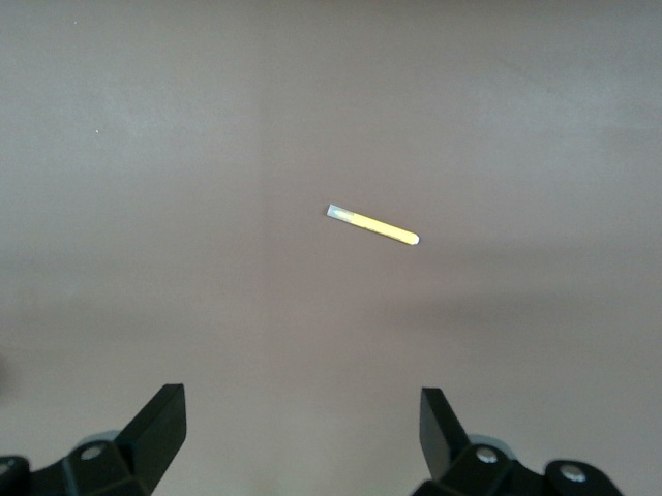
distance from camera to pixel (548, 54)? 524 millimetres
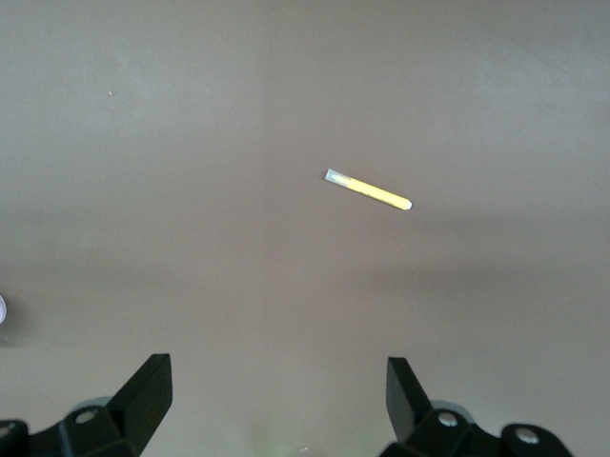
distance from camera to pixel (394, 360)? 150 millimetres
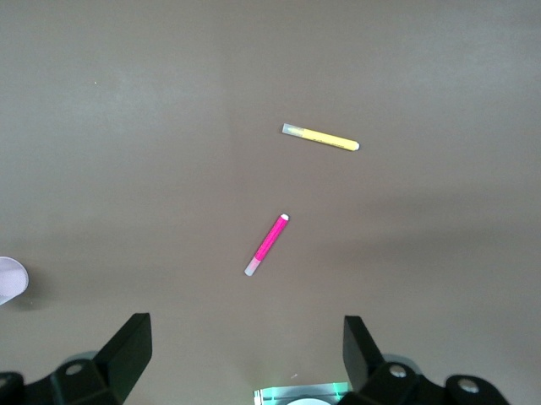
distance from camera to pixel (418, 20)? 521 millimetres
